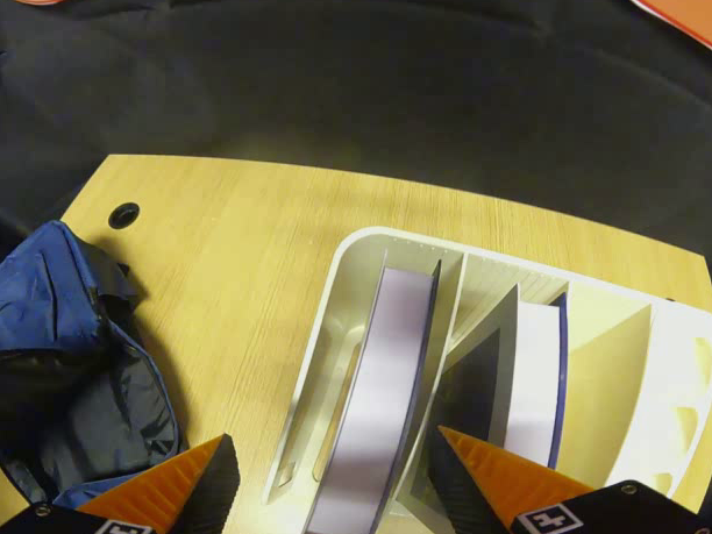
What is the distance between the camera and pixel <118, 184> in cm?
I'd estimate 52.1 centimeters.
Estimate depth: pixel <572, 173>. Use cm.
Approximately 39.0 centimeters.
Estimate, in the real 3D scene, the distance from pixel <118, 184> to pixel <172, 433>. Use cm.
approx 46.2 centimeters
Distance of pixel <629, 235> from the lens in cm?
47.1 centimeters, roughly.
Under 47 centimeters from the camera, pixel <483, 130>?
Yes
